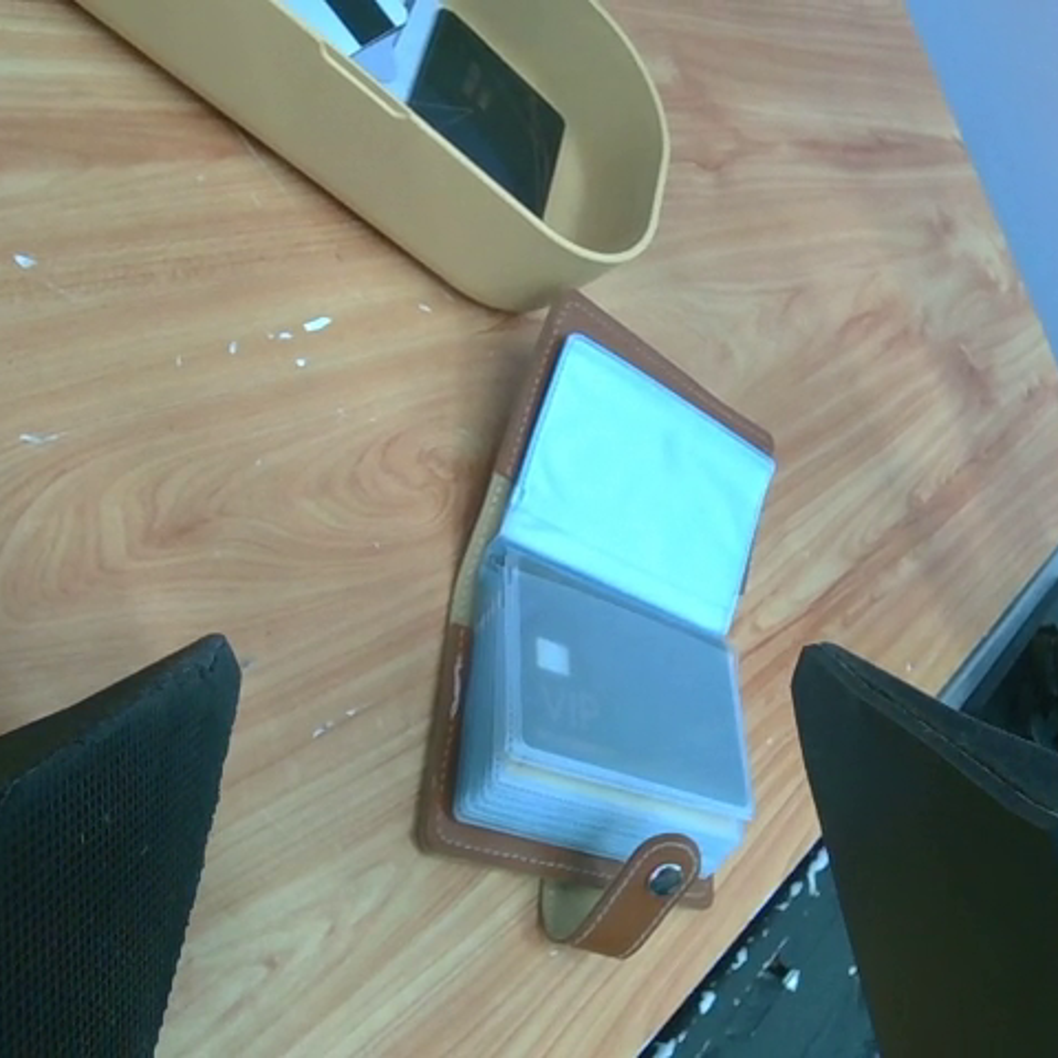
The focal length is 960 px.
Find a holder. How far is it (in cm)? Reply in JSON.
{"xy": [514, 662], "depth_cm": 23.6}
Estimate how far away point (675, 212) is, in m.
0.377
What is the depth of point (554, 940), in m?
0.237
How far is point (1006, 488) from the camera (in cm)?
53.0
